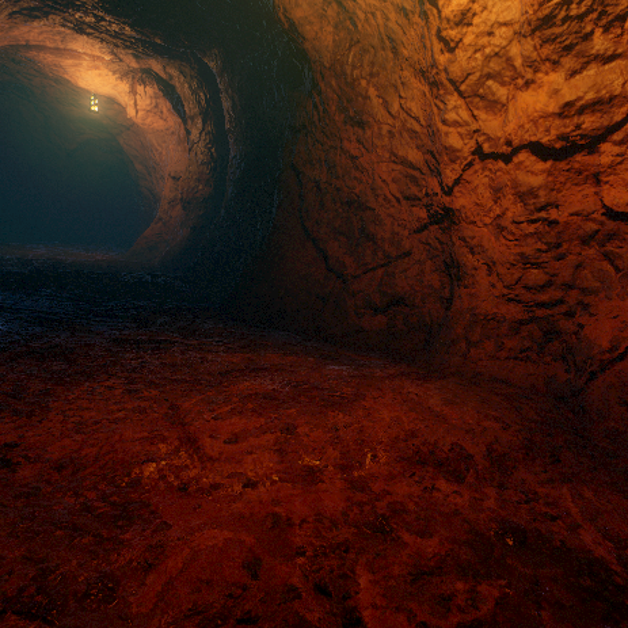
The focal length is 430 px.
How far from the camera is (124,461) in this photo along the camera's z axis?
237 centimetres

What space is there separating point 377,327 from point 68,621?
14.1ft

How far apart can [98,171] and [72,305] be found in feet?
39.5

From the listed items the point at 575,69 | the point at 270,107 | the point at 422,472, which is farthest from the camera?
the point at 270,107

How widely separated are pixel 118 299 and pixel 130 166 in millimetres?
10455

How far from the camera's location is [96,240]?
16.8m

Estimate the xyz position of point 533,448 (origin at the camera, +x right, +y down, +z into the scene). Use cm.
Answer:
(146, 89, 274)

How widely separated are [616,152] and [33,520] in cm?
448

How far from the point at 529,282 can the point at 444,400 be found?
1572 mm

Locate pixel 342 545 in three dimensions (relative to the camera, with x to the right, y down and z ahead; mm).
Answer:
(132, 1019, 1877)

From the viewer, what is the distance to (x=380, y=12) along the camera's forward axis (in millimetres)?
4772

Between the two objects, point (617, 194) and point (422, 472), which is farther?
point (617, 194)

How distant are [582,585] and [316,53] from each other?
6018 mm

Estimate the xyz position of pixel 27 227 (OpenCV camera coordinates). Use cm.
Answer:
(-954, -290, 1554)

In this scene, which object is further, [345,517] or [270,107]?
[270,107]

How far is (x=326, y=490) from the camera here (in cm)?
226

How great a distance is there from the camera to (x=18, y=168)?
602 inches

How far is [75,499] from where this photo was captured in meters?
2.04

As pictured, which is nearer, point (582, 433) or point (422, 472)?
point (422, 472)

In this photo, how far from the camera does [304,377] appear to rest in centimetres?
376

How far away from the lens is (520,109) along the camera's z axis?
3.79m

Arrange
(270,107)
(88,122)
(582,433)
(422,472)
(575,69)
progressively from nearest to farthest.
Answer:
(422,472) < (582,433) < (575,69) < (270,107) < (88,122)

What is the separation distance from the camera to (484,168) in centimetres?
424
